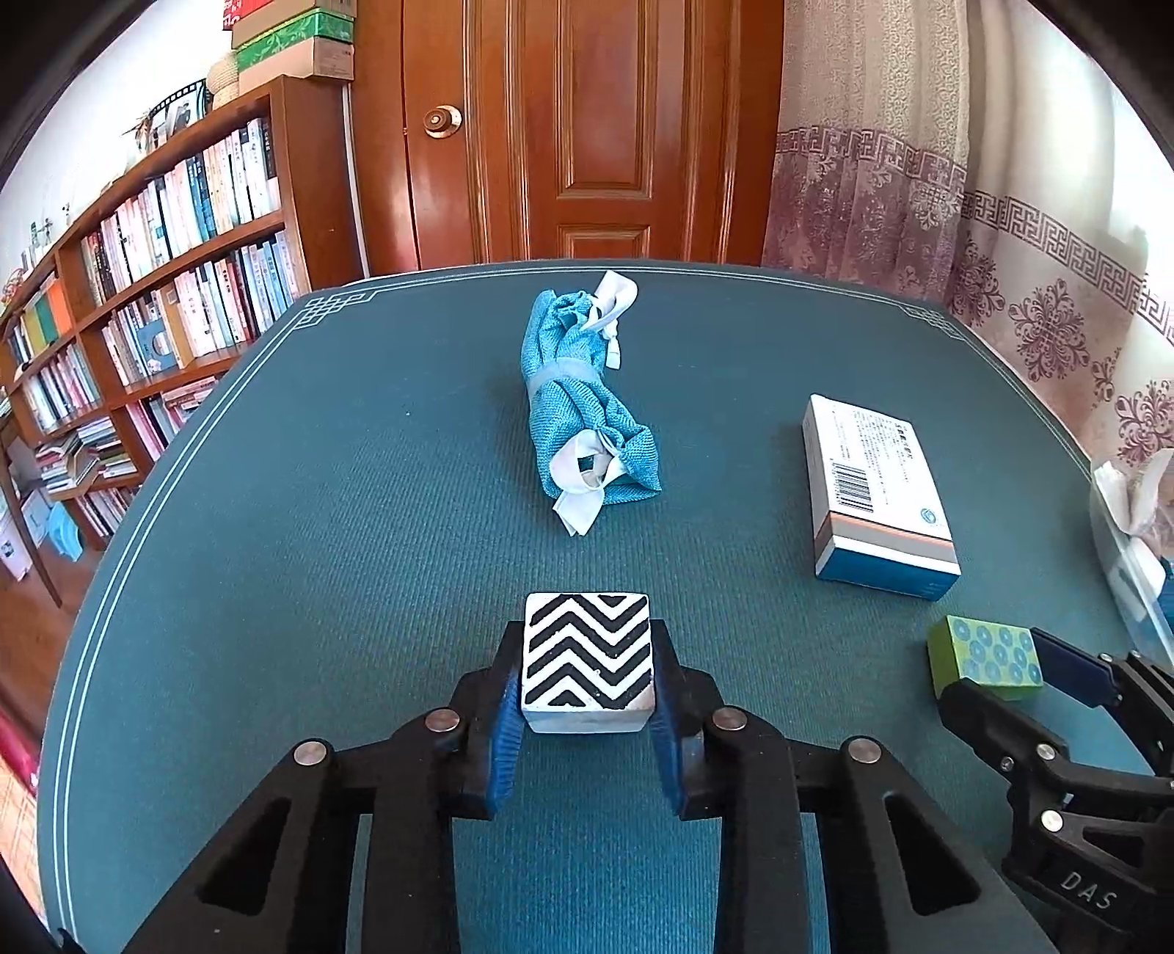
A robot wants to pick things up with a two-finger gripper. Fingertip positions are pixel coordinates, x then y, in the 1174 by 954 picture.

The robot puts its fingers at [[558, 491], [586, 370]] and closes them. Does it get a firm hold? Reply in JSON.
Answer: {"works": false, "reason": "too_narrow"}

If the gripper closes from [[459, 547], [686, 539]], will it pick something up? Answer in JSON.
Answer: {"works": false, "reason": "slips"}

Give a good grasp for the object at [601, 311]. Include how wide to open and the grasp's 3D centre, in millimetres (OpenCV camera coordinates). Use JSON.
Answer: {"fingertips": [[478, 421], [673, 422]], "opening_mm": 84, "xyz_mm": [-7, -40, 189]}

